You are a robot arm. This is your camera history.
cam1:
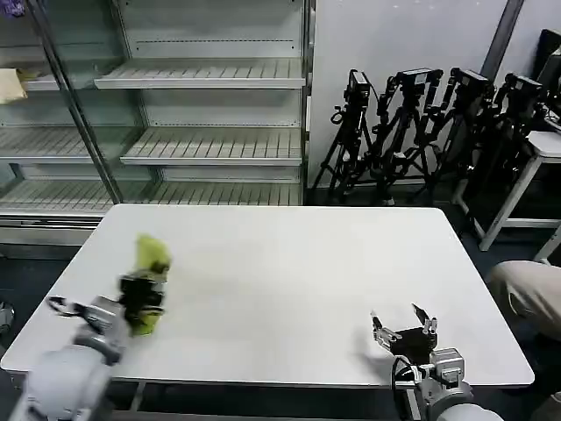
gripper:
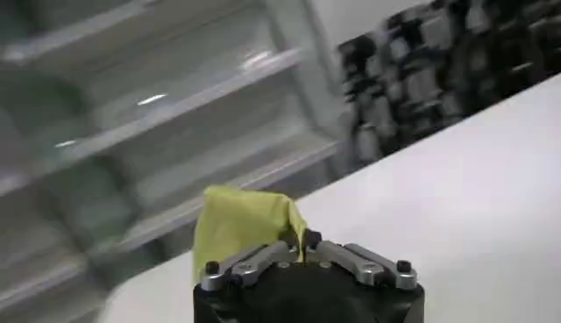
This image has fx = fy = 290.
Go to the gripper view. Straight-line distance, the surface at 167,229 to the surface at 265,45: 92 cm.
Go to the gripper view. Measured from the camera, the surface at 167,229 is 104 cm away.
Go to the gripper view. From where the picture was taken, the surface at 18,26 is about 106 cm away.
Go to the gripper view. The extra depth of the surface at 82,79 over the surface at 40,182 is 39 cm.
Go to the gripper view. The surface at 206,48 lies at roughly 132 cm from the camera.
